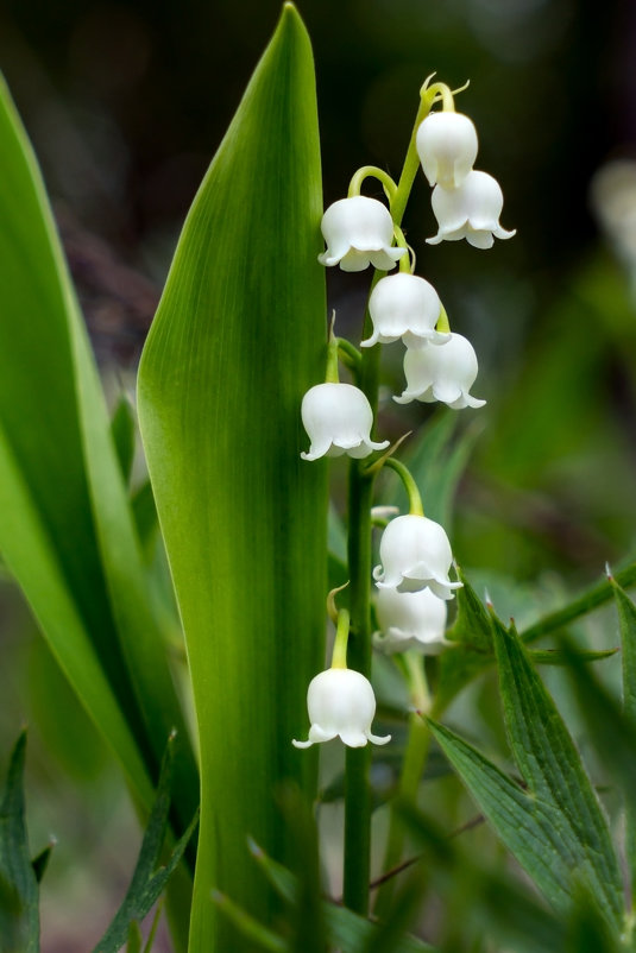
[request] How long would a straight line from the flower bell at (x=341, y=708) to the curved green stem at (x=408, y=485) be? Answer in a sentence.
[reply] I get 19 mm.
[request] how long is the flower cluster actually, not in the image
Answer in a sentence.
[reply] It's about 52 mm long.
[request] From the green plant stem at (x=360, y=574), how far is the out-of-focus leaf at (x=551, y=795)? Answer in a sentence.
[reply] I'd say 24 mm.
